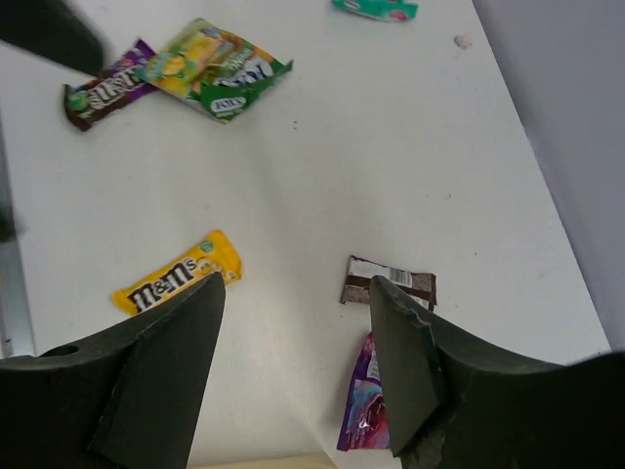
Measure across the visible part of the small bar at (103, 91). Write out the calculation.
Physical size ≈ 10.9 cm
Endpoints: (66, 115), (146, 65)
Size in the image = √((146 - 66)² + (115 - 65)²) = 94 px
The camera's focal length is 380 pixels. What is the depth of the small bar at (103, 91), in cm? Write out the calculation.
Distance = focal length · physical size / size in the image = 380 · 10.9 / 94 = 44.1 cm
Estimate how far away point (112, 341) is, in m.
0.081
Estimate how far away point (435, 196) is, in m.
0.534
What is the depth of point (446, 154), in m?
0.553
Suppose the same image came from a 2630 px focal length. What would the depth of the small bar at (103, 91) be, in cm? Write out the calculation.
Distance = focal length · physical size / size in the image = 2630 · 10.9 / 94 = 305.0 cm
